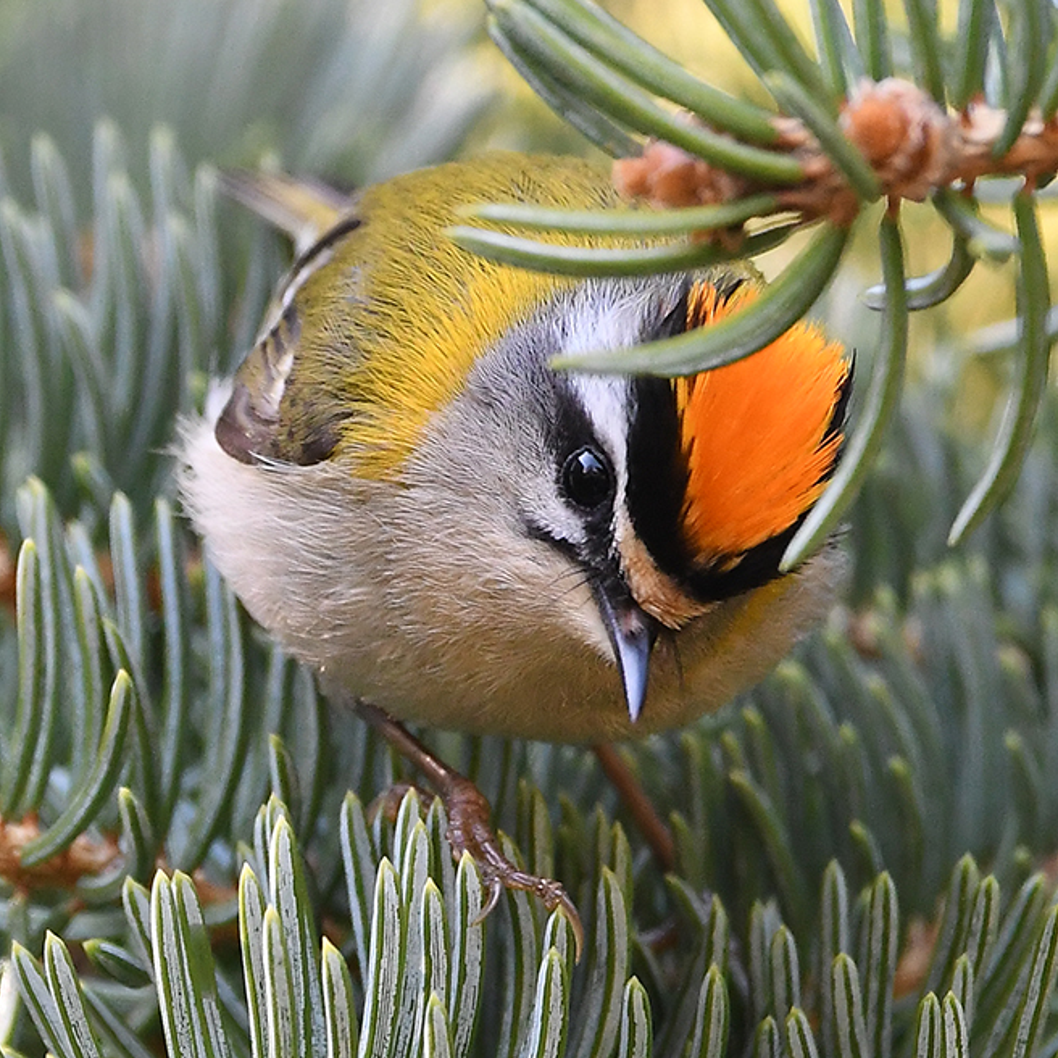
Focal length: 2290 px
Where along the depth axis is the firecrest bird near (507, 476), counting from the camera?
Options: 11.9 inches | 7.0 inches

7.0 inches

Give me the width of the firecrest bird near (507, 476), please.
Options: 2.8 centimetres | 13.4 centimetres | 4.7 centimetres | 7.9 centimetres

4.7 centimetres

